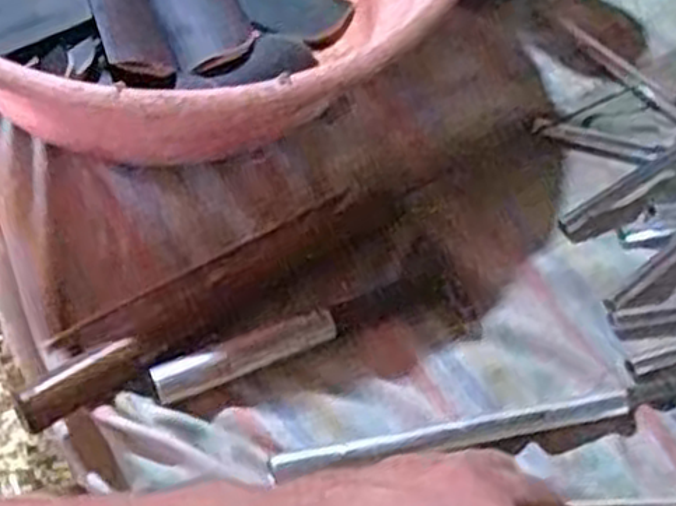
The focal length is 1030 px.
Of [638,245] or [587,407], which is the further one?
[638,245]

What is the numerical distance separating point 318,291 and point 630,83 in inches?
9.86

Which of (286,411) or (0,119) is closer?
(286,411)

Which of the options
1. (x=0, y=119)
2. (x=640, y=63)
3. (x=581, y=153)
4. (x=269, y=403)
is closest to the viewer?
(x=269, y=403)

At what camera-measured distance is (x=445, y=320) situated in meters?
0.512

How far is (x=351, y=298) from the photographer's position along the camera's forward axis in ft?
1.658

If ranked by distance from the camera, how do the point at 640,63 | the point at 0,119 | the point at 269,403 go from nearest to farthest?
the point at 269,403
the point at 0,119
the point at 640,63

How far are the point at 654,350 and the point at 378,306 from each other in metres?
0.133

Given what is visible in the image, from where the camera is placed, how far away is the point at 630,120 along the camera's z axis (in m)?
0.610

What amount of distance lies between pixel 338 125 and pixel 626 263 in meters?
0.162

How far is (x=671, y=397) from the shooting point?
0.512 meters

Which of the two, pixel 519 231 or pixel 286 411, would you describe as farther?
pixel 519 231

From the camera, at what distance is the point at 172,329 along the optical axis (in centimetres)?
47.8

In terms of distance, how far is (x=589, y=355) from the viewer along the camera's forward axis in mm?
520

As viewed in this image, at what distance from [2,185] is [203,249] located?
0.111 metres

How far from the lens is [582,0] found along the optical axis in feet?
2.178

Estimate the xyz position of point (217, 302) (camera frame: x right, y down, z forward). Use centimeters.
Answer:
(-5.8, 2.4, 49.2)

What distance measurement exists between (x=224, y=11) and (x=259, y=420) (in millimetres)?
250

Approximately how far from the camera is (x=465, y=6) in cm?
63.2

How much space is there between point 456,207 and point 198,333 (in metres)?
0.155

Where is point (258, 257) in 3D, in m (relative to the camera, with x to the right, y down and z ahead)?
(-0.040, 0.002, 0.514)

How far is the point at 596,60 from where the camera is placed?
0.640 metres

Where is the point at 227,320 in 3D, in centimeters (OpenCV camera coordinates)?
(-5.2, 3.2, 48.7)
